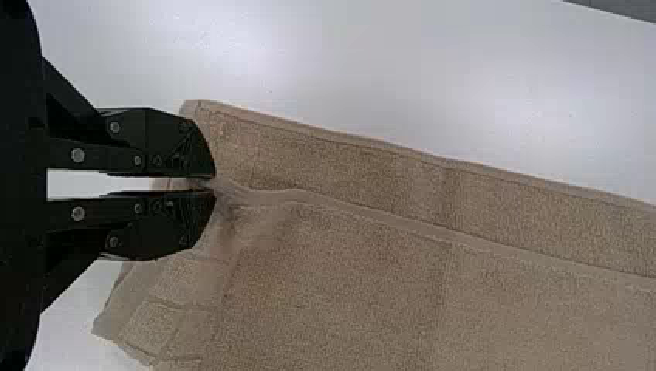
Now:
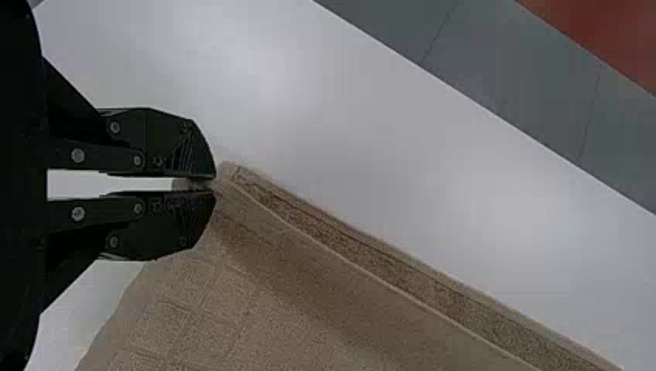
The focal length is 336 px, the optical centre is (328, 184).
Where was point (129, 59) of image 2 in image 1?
[79, 24]
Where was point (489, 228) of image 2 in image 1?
[474, 82]
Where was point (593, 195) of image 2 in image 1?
[581, 24]
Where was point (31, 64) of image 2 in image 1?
on the gripper
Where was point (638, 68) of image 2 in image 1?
out of view
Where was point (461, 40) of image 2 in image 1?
out of view
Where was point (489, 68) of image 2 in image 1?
out of view
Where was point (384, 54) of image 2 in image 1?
out of view
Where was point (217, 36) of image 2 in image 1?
out of view
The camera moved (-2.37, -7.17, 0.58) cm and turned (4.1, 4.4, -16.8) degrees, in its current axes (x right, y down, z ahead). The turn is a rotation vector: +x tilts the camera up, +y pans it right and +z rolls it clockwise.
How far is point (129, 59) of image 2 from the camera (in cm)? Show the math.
Match in image 1: (79, 24)
Lens distortion: small
Corrected for the turn = (79, 24) rotated by (-4.1, -4.4, 16.8) degrees = (104, -24)
Shift in y = -24 - 59 = -83 px
Pixels from centre = -24 - 184 = -208 px
Depth = (focal length * move down - pixels from centre * move ahead) / shift = (336 * (-7.17) - (-208) * 0.58) / (-83) = (-2409.12 - (-120.64)) / (-83) = -2288.48 / (-83) = 27.6 cm
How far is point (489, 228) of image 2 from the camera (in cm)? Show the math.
Match in image 1: (474, 82)
Lens distortion: small
Corrected for the turn = (474, 82) rotated by (-4.1, -4.4, 16.8) degrees = (461, 151)
Shift in y = 151 - 228 = -77 px
Pixels from centre = 151 - 184 = -33 px
Depth = (focal length * move down - pixels from centre * move ahead) / shift = (336 * (-7.17) - (-33) * 0.58) / (-77) = (-2409.12 - (-19.14)) / (-77) = -2389.98 / (-77) = 31.0 cm
